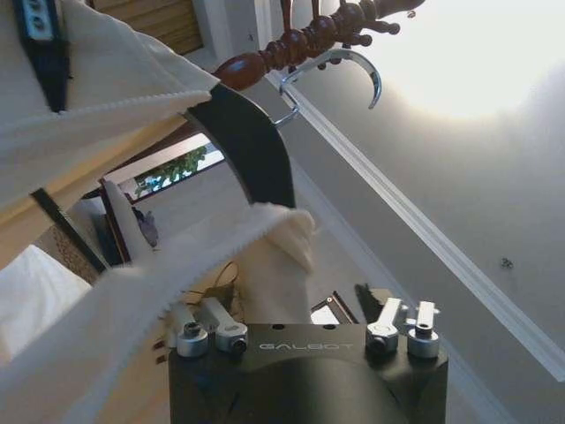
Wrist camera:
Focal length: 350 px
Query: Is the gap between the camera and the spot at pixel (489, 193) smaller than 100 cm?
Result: No.
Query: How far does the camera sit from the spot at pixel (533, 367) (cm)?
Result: I'd estimate 240.6 cm.
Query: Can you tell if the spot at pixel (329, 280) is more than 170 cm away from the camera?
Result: Yes.
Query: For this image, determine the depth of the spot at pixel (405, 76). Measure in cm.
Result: The camera is 234.5 cm from the spot at pixel (405, 76).
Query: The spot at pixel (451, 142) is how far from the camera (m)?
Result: Somewhere near 2.271 m.
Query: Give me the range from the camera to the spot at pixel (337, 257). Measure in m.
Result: 3.921 m.
